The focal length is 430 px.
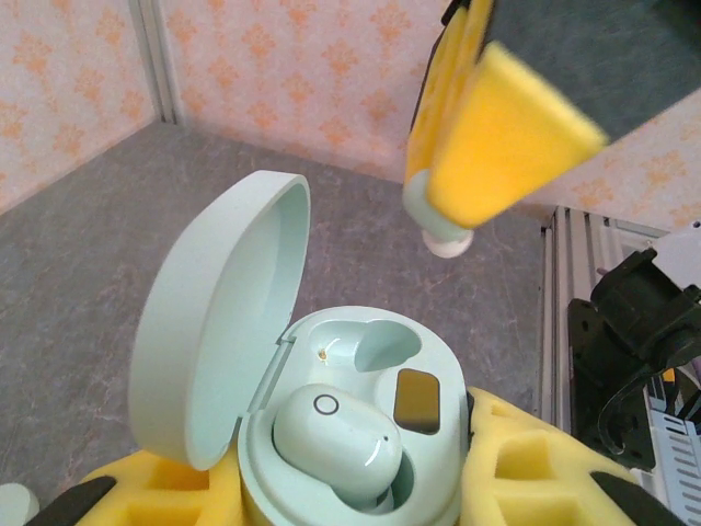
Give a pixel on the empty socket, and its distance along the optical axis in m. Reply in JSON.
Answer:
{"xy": [385, 342], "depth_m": 0.103}

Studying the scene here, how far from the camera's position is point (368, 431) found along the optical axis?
0.218 feet

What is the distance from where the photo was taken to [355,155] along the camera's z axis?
766mm

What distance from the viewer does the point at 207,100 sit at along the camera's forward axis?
0.80 meters

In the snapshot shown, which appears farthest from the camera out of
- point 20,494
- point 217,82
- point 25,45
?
point 217,82

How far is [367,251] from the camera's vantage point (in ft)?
1.90

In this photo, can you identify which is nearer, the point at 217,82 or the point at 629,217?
the point at 629,217

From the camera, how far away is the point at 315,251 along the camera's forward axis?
1.872 ft

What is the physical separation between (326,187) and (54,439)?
47.0 cm

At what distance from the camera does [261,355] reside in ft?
0.29

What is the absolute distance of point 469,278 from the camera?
0.56 m

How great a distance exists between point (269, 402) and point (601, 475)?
52 millimetres

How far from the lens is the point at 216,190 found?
65.4 cm

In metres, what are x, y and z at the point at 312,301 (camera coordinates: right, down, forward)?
(-0.038, 0.044, 0.507)

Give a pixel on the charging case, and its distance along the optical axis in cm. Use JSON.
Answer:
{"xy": [363, 437], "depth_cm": 6.5}

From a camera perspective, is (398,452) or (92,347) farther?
(92,347)

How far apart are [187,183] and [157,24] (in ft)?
0.96

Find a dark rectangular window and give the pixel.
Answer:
[416,399]

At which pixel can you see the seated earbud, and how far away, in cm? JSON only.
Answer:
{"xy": [329, 437], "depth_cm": 6.5}

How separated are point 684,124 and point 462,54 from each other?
0.63m

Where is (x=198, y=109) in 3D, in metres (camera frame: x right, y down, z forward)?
(-0.279, -0.295, 0.817)
